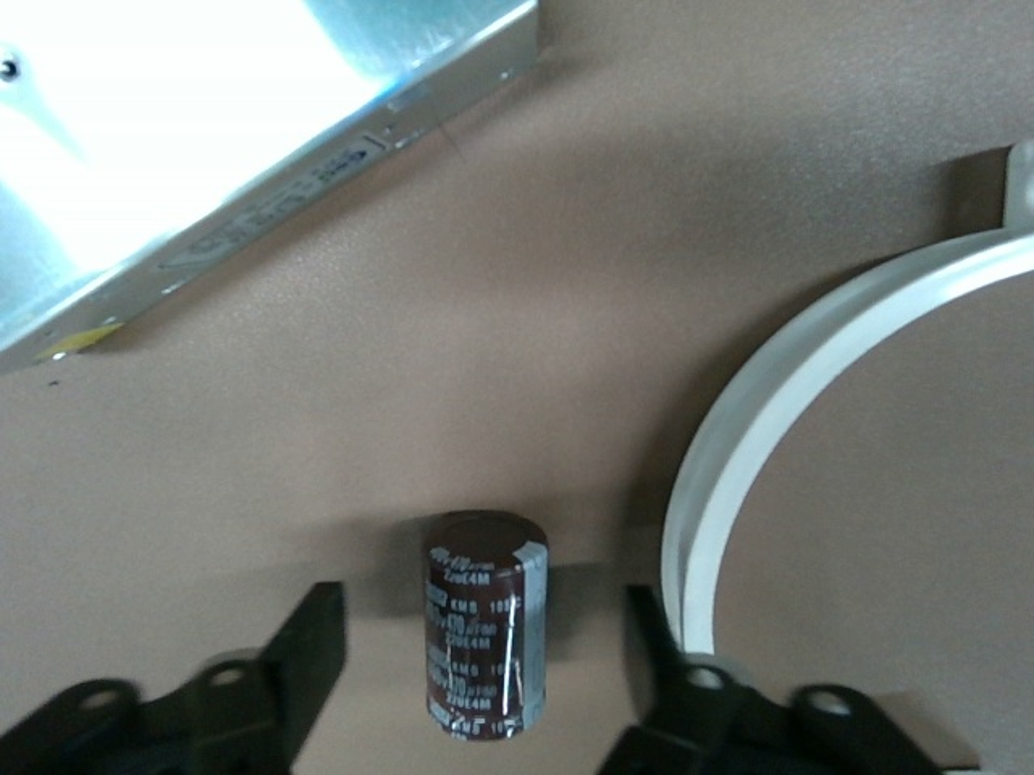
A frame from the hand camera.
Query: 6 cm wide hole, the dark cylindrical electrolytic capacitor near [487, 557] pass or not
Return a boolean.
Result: True
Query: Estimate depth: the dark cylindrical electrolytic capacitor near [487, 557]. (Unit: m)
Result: The dark cylindrical electrolytic capacitor near [487, 557] sits about 0.138 m away.
